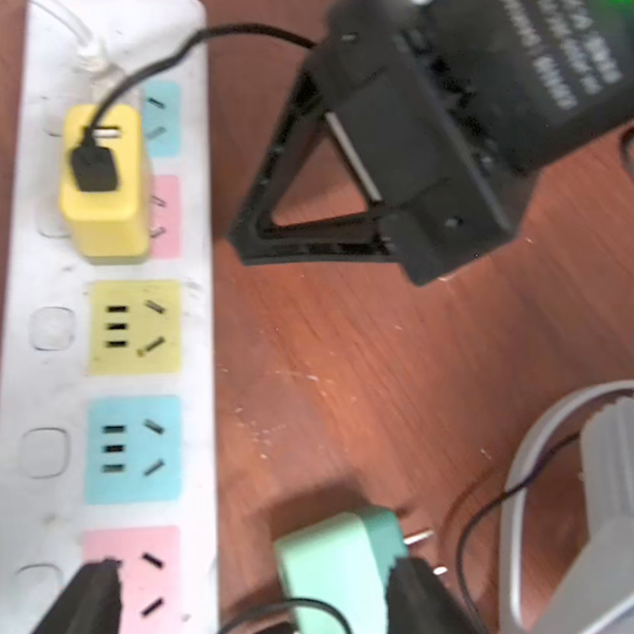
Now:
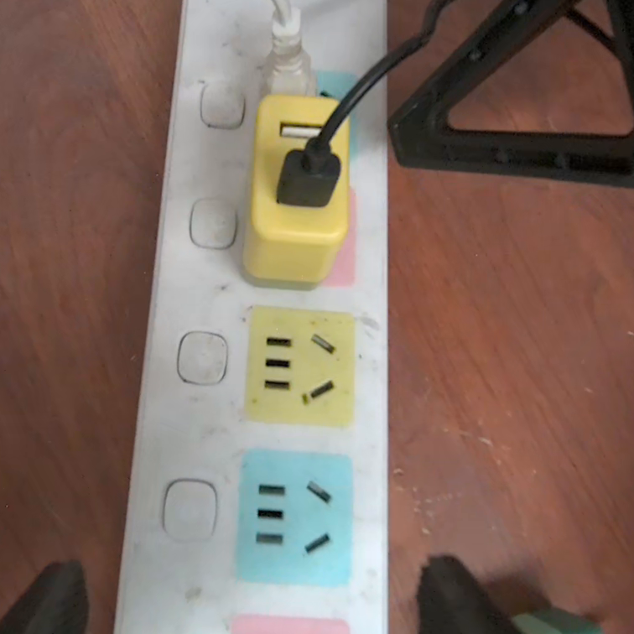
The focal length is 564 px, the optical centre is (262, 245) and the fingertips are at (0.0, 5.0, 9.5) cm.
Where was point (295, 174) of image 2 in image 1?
[80, 166]
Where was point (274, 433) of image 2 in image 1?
[115, 383]
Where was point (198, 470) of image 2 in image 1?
[50, 420]
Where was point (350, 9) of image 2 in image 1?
[173, 26]
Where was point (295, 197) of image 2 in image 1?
[92, 185]
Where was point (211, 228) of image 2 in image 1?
[55, 220]
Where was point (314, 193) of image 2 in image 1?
[105, 180]
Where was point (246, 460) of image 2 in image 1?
[92, 408]
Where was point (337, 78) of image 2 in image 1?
[160, 85]
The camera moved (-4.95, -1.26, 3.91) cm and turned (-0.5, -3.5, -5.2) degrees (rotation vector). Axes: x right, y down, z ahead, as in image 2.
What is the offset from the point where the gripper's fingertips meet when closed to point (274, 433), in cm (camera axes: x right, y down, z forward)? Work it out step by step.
Same point in image 1: (115, 383)
Lens distortion: small
With the camera's turn undone = (115, 383) rotated by (0.5, 3.5, 5.2) degrees = (140, 364)
Parallax in x = 140 - 274 = -134 px
Pixels from centre = 140 - 262 = -122 px
Depth = (focal length × move right - pixels from centre × move ahead) / parallax = (564 × (-4.95) - (-122) × 3.91) / (-134) = (-2791.8 - (-477.02)) / (-134) = -2314.78 / (-134) = 17.3 cm
Right of the camera ≈ 0.4 cm
Down from the camera ≈ 5.4 cm
From the fingertips = (right, down, depth) - fingertips = (0.4, 5.4, 17.3) - (0.0, 5.0, 9.5) = (0.4, 0.4, 7.8) cm
Is that point where the fingertips would close? no
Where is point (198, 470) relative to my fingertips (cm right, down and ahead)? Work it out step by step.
Same point in image 1: (50, 420)
Lens distortion: small
With the camera's turn undone = (50, 420) rotated by (0.5, 3.5, 5.2) degrees = (75, 393)
Parallax in x = 75 - 198 = -123 px
Pixels from centre = 75 - 262 = -187 px
Depth = (focal length × move right - pixels from centre × move ahead) / parallax = (564 × (-4.95) - (-187) × 3.91) / (-123) = (-2791.8 - (-731.17)) / (-123) = -2060.63 / (-123) = 16.8 cm
Right of the camera ≈ -1.9 cm
Down from the camera ≈ 6.3 cm
From the fingertips = (right, down, depth) - fingertips = (-1.9, 6.3, 16.8) - (0.0, 5.0, 9.5) = (-1.9, 1.3, 7.3) cm
Is that point where the fingertips would close? no
